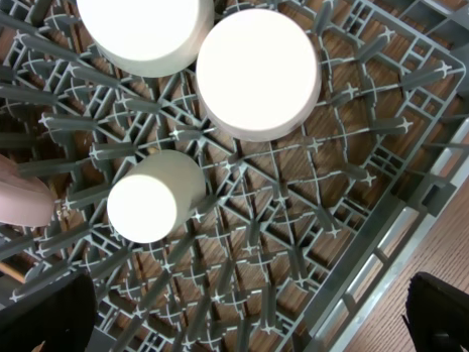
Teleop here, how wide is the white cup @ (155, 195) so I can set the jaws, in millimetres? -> 59 millimetres
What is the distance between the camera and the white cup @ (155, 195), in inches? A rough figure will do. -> 10 inches
